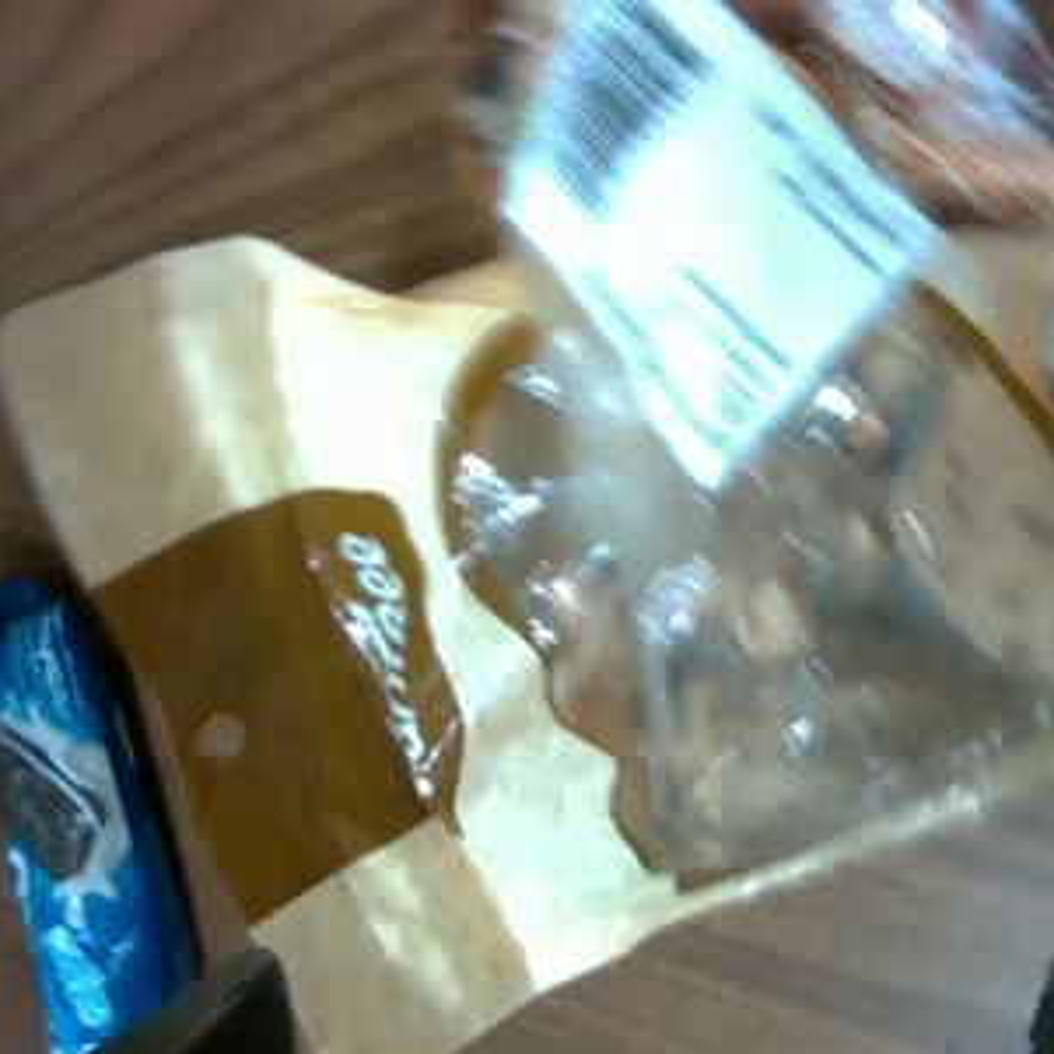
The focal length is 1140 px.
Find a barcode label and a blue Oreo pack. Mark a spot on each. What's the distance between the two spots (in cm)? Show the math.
Barcode label: at (730, 246), depth ≈ 13.1 cm
Blue Oreo pack: at (92, 880), depth ≈ 31.4 cm
Offset across the image ≈ 20.3 cm
Depth offset = 31.4 − 13.1 = 18.3 cm
Total distance = √(offset across the image² + depth offset²) = √(20.3² + 18.3²) = 27.3 cm
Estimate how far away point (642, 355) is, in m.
0.14
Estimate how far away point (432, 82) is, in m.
0.20
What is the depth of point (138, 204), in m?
0.26
